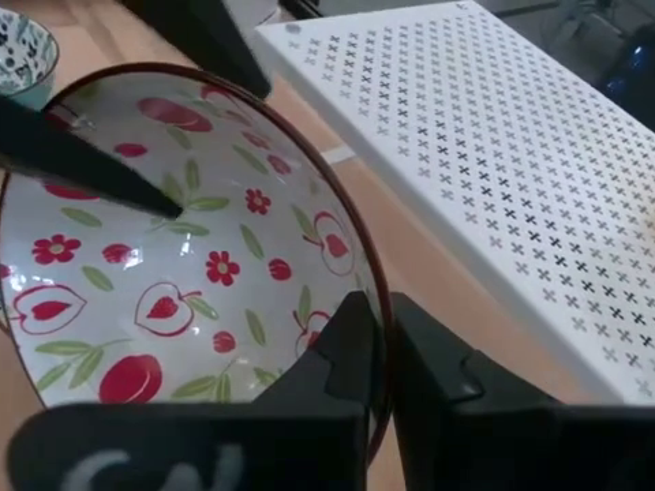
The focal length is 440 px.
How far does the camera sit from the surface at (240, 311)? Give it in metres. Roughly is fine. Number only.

0.16

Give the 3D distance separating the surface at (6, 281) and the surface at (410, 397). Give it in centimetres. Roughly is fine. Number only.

15

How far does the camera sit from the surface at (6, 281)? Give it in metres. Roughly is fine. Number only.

0.16

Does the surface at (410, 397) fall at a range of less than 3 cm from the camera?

No.

